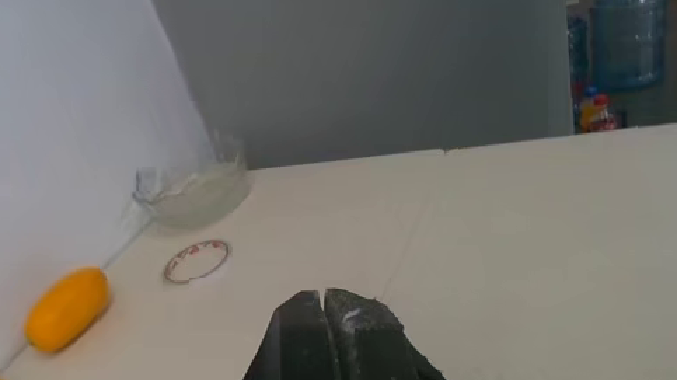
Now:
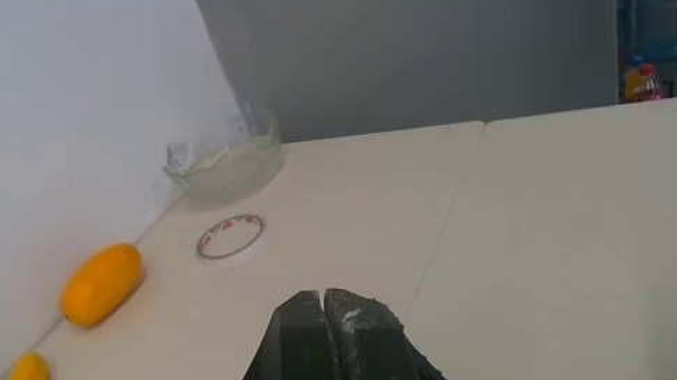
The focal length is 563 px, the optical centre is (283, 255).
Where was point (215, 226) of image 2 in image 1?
[182, 251]
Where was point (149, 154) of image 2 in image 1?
[118, 181]
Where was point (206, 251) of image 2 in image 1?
[173, 276]
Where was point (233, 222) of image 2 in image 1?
[200, 247]
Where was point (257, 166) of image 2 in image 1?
[224, 192]
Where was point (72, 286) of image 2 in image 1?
[38, 311]
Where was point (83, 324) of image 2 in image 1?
[48, 350]
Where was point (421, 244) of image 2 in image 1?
[379, 269]
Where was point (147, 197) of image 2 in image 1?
[116, 222]
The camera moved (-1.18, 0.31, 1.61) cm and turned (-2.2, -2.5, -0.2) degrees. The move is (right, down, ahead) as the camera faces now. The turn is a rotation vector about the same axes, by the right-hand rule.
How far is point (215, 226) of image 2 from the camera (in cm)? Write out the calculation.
Match in image 1: (182, 251)
Lens distortion: small
Without the rotation = (182, 251) rotated by (2.2, 2.5, 0.2) degrees = (207, 229)
Shift in x = 207 - 215 = -8 px, too small to triangulate
Depth ≈ 70.6 cm
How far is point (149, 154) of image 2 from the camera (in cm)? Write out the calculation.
Match in image 1: (118, 181)
Lens distortion: small
Without the rotation = (118, 181) rotated by (2.2, 2.5, 0.2) degrees = (144, 159)
Shift in x = 144 - 149 = -5 px, too small to triangulate
Depth ≈ 77.6 cm
